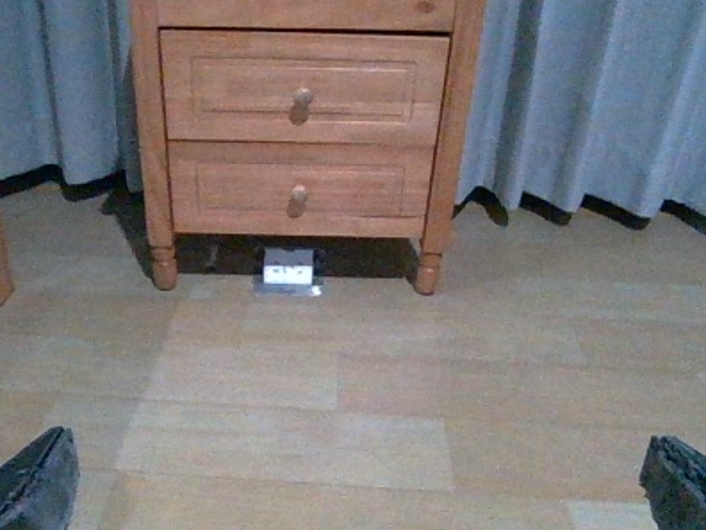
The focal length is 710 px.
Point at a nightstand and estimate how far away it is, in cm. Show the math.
Pixel: (303, 68)
Edge pixels: (138, 106), (468, 113)
Apparent span = √((468 - 138)² + (113 - 106)²) = 330 px
True span ≈ 43.6 cm
Depth = focal length · true span / apparent span = 710 · 43.6 / 330 = 93.8 cm
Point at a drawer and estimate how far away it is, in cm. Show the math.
Pixel: (236, 86)
Edge pixels: (165, 83), (443, 90)
Apparent span = √((443 - 165)² + (90 - 83)²) = 278 px
True span ≈ 36.3 cm
Depth = focal length · true span / apparent span = 710 · 36.3 / 278 = 92.7 cm
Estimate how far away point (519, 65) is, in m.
1.167
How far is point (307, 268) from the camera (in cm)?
115.2
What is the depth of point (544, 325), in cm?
108.6
